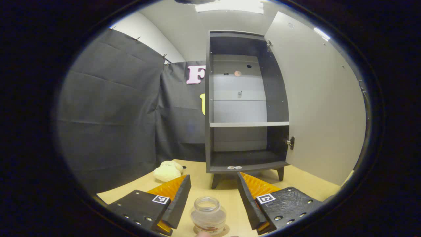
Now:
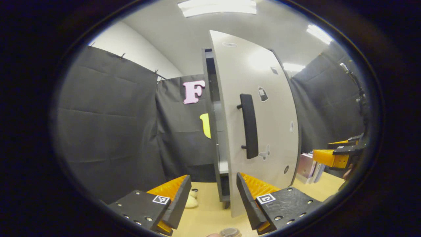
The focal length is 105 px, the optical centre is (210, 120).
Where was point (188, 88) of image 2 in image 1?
[192, 71]
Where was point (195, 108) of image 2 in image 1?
[196, 88]
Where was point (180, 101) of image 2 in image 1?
[183, 81]
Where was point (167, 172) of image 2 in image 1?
[159, 148]
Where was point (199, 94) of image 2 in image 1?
[202, 76]
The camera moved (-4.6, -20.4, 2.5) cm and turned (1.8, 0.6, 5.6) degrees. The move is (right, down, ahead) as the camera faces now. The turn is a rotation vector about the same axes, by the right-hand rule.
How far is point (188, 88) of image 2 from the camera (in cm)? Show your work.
Same point in image 1: (192, 71)
Lens distortion: too large to triangulate
Estimated depth ≈ 110.7 cm
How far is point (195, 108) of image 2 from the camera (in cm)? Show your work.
Same point in image 1: (196, 88)
Lens distortion: too large to triangulate
Estimated depth ≈ 106.2 cm
